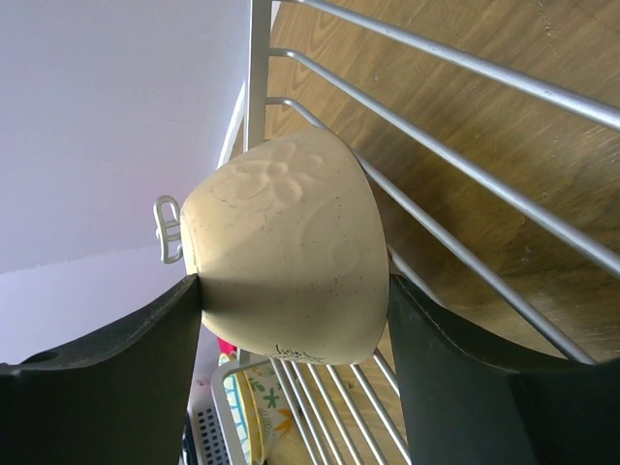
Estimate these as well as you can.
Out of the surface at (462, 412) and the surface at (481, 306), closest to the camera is the surface at (462, 412).
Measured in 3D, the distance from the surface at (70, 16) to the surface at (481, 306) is 36 cm.
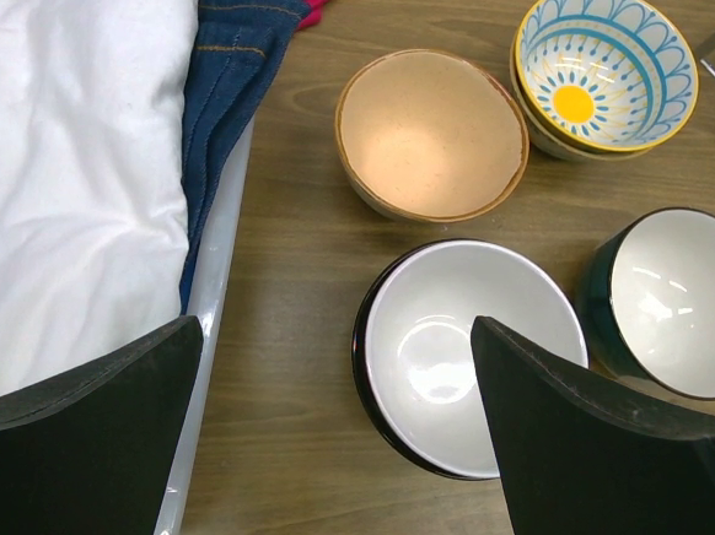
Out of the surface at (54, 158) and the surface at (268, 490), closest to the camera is the surface at (54, 158).
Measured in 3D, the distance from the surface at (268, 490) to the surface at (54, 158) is 21 cm.
